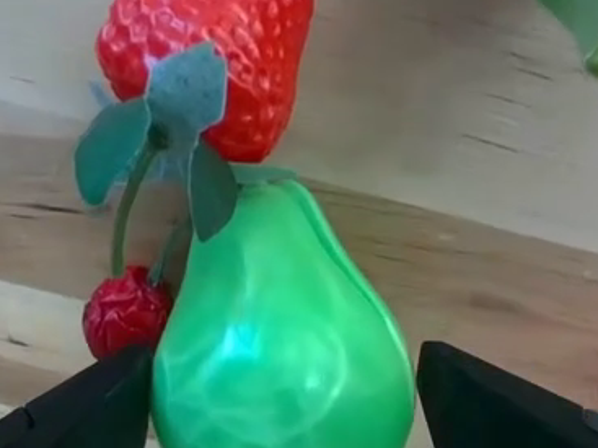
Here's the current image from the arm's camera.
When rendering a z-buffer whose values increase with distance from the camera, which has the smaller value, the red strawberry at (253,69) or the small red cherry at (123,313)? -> the red strawberry
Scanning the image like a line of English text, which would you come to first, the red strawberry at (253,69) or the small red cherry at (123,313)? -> the small red cherry
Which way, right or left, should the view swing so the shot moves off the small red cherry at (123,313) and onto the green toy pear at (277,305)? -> right
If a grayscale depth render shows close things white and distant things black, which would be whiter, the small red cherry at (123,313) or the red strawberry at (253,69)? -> the red strawberry
